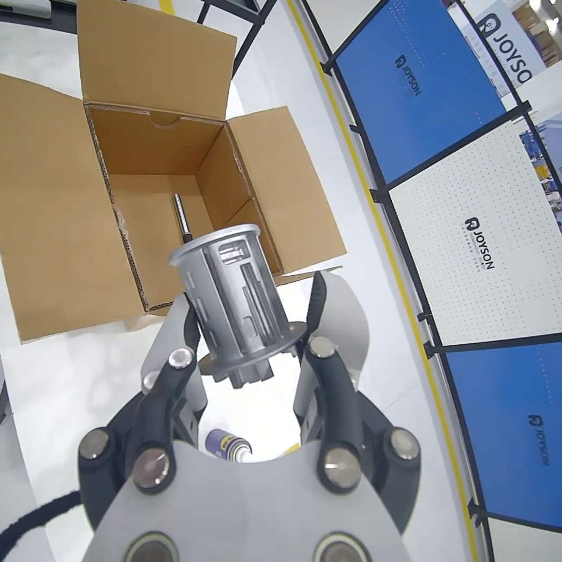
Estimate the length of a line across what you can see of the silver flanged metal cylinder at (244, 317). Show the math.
True size ≈ 6.5 cm
Opposite edges: (219, 229), (263, 380)
Size in pixels = √((263 - 219)² + (380 - 229)²) = 157 px
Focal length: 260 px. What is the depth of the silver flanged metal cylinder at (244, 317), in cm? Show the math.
Depth = focal length · true size / size in pixels = 260 · 6.5 / 157 = 10.8 cm
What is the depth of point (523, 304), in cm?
160.1
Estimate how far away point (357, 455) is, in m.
0.060
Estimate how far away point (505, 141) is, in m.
1.517
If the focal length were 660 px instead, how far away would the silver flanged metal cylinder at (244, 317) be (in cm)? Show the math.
Depth = focal length · true size / size in pixels = 660 · 6.5 / 157 = 27.3 cm
